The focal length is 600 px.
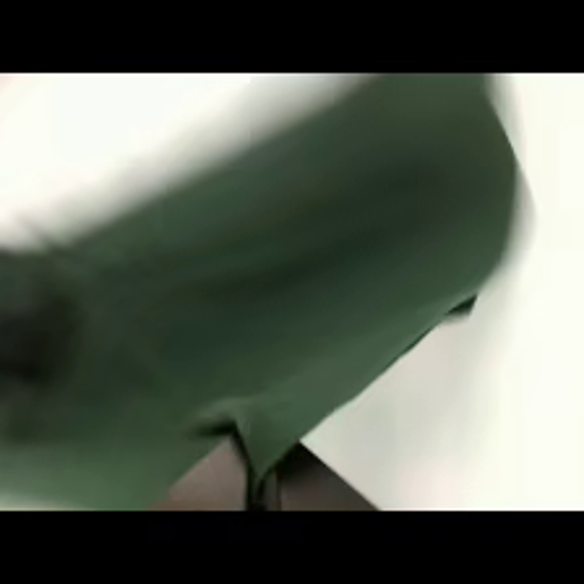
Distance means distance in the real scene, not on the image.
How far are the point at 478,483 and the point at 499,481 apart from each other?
0.012 meters

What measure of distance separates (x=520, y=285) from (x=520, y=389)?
0.190 ft

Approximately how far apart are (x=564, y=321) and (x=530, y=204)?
66 mm

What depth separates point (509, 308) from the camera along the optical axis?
1.094ft

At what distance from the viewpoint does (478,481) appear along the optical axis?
0.351m

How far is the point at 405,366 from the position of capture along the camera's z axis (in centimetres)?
37.3

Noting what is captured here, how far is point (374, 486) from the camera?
0.391 m

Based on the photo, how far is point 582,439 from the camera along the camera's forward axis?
0.316 metres

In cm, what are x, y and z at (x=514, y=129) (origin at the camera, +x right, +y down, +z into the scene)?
(14.4, -10.8, 33.0)

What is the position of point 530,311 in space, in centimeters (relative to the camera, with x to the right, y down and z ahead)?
(15.1, -0.7, 32.7)

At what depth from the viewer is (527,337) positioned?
328mm

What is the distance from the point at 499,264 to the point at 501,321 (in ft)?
0.106

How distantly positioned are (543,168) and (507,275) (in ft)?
0.195

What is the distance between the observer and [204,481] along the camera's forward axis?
14.6 cm

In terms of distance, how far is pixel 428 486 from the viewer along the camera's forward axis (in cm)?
37.0

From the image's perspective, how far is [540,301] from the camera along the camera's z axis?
0.324 meters

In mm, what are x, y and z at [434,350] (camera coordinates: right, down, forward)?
(109, 16, 361)

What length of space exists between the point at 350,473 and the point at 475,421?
0.094 meters
